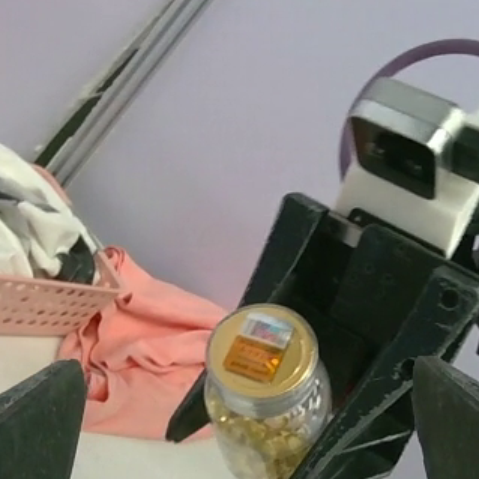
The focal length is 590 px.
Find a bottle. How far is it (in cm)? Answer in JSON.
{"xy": [268, 397], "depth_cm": 19.6}
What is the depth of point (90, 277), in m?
0.62
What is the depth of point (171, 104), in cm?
88.6
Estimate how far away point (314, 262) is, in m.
0.28
